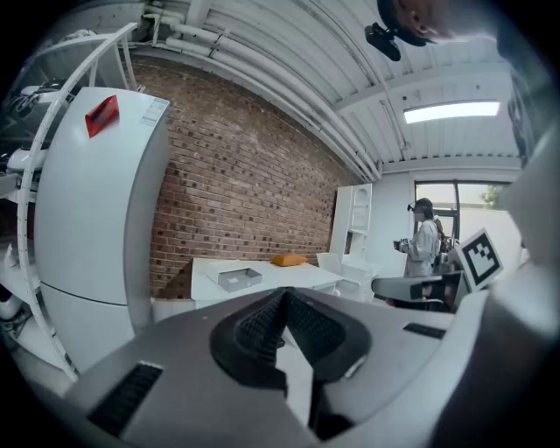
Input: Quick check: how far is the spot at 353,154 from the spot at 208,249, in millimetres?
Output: About 2437 millimetres
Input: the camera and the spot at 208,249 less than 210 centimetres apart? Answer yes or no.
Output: Yes
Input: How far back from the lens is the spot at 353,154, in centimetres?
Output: About 190.6 centimetres
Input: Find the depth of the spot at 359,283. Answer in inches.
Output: About 59.0 inches
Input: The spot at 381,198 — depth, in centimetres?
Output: About 245.1 centimetres
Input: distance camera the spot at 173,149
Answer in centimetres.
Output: About 79.3 centimetres
